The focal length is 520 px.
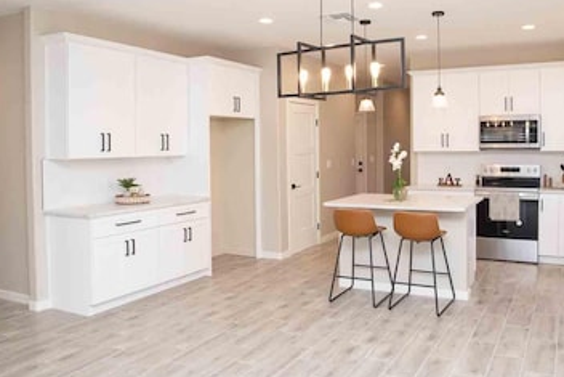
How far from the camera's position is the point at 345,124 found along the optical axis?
8.27 metres

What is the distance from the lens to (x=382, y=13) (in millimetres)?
4842

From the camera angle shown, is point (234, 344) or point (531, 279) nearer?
point (234, 344)

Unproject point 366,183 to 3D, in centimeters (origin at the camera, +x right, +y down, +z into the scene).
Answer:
(161, -10, 969)

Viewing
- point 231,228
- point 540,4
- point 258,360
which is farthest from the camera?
point 231,228

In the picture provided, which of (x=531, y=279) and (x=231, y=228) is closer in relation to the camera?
(x=531, y=279)

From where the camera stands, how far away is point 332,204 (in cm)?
505

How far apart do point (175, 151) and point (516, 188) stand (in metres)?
4.15

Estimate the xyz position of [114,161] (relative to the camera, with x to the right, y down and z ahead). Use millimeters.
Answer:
(-1743, -299, 5696)

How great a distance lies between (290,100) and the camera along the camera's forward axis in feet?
22.4

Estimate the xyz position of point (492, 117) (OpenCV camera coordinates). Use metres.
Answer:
(2.69, -0.90, 6.29)

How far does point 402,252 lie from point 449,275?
0.55 m

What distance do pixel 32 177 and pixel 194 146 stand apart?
169 cm

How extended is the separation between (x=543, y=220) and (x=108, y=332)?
15.9 ft

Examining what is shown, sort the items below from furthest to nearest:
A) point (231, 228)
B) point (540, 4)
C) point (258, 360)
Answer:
1. point (231, 228)
2. point (540, 4)
3. point (258, 360)

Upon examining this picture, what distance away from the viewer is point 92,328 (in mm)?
4529

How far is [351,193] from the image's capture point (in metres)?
8.88

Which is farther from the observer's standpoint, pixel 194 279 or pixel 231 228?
pixel 231 228

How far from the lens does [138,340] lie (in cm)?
416

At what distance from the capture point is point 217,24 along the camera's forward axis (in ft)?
18.1

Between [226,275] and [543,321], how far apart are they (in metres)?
3.39

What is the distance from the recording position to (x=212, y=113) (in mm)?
6059

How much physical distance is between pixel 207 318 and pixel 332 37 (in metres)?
3.40
